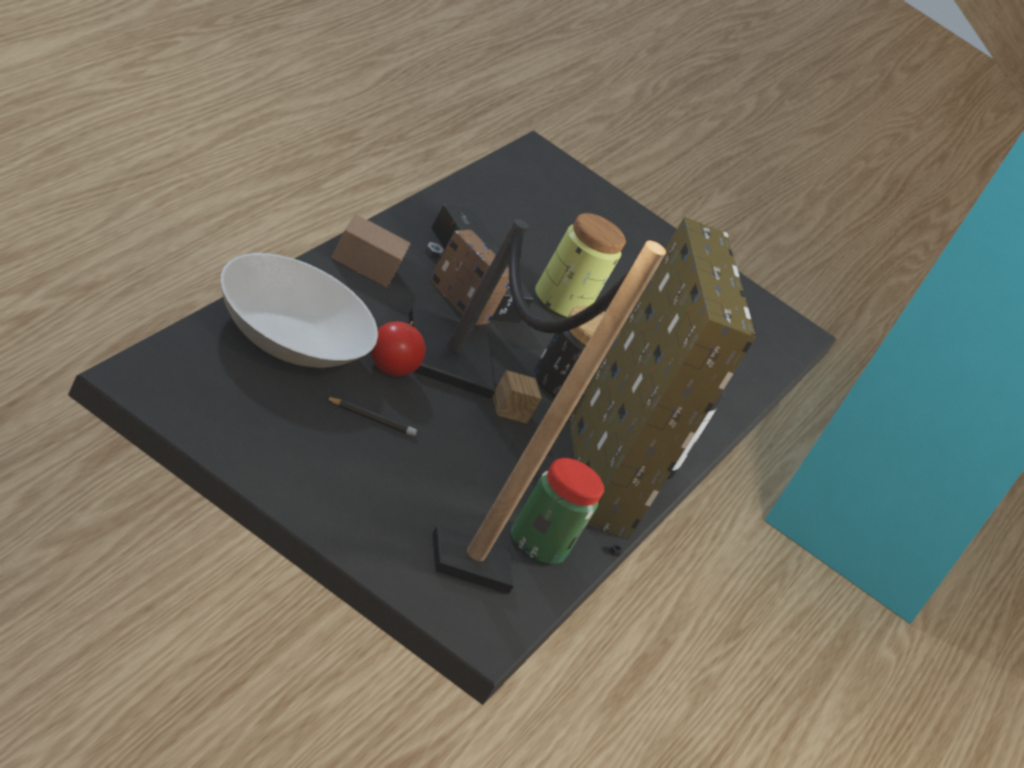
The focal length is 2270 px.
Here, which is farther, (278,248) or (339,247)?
(278,248)

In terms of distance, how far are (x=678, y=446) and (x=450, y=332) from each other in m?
0.355

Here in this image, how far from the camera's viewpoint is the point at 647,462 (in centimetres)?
242.9

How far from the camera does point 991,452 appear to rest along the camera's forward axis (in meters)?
3.831

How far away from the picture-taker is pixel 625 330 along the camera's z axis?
2556 millimetres

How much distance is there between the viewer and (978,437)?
3833 millimetres

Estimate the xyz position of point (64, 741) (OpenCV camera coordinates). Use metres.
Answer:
(-0.561, 0.448, 2.846)

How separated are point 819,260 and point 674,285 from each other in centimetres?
267.2

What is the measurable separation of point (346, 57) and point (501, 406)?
2371mm

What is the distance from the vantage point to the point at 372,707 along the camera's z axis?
316.6cm

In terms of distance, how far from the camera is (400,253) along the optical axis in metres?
2.675

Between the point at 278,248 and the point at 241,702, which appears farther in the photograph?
the point at 278,248

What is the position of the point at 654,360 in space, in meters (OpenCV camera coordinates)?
(0.153, -0.025, 2.439)

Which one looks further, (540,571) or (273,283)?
(273,283)

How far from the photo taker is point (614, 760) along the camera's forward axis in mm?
3317

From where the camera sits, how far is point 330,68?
4724mm

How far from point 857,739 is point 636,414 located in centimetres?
138.8

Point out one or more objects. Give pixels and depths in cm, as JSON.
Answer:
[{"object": "jar", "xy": [557, 511], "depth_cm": 233.4}]
